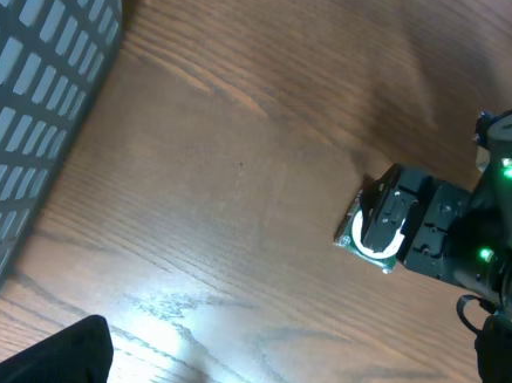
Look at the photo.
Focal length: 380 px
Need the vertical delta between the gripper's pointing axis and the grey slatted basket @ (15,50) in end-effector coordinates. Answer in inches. up by 2.2
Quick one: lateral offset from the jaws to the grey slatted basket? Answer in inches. left by 6.1
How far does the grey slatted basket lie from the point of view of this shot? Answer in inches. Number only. 8.3
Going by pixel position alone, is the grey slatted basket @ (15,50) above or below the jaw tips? above
